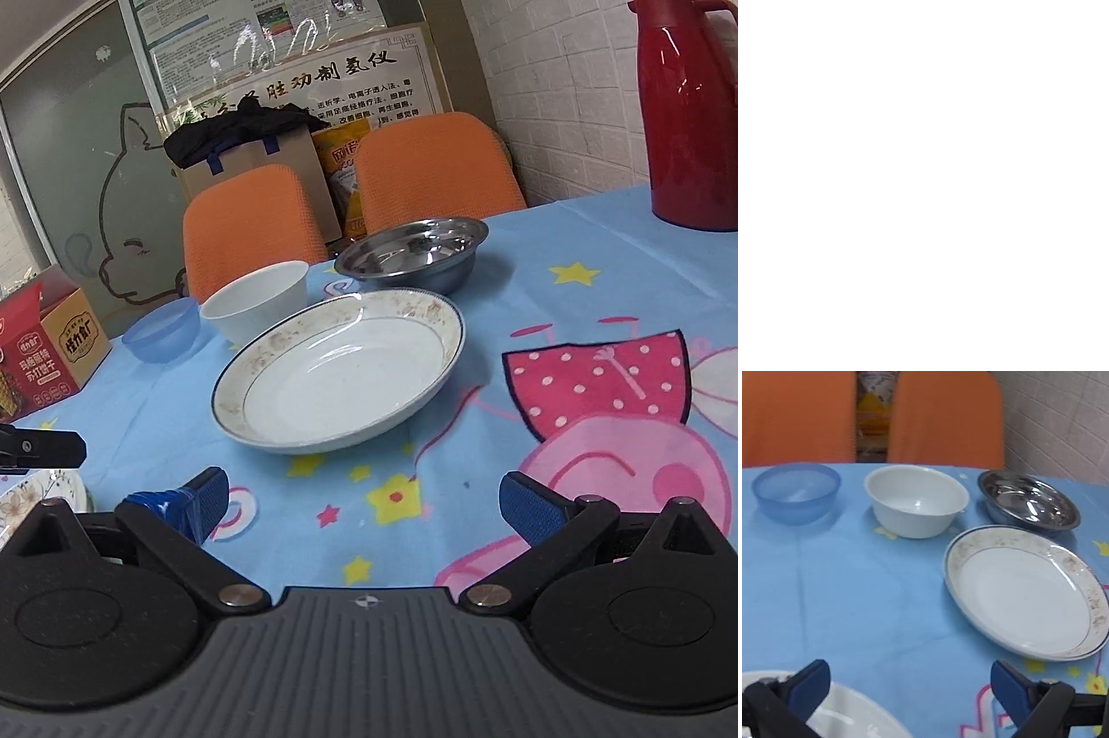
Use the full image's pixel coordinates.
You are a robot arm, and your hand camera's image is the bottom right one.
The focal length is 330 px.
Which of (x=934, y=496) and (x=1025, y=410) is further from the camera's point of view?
(x=1025, y=410)

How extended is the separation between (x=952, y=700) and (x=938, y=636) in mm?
61

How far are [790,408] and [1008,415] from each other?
849mm

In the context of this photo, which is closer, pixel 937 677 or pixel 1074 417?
pixel 937 677

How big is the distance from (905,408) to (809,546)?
703mm

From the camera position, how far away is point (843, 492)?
1.395ft

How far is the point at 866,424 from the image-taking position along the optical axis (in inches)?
47.20

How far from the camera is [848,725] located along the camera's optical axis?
0.171m

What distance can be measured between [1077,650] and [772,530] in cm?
34.0

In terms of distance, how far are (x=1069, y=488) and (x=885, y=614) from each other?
0.499m

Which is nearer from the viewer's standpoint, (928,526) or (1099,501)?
(928,526)

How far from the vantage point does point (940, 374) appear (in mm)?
890

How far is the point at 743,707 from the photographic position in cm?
7.8

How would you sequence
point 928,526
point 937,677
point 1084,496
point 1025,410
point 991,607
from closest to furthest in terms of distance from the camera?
point 937,677 → point 991,607 → point 928,526 → point 1084,496 → point 1025,410

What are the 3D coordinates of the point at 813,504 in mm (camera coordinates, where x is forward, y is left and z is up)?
(323, 116, 53)

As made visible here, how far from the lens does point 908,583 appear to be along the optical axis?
313 mm

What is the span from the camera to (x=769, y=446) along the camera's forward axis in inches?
31.45

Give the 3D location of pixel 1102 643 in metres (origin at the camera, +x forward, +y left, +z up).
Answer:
(0.253, -0.161, -0.077)

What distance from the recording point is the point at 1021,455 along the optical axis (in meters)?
1.162

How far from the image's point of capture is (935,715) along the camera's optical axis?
21.1cm

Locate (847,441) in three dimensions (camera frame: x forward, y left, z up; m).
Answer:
(0.829, 0.209, 0.311)

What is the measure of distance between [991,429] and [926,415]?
0.736 ft

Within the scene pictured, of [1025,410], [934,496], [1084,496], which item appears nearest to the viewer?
[934,496]
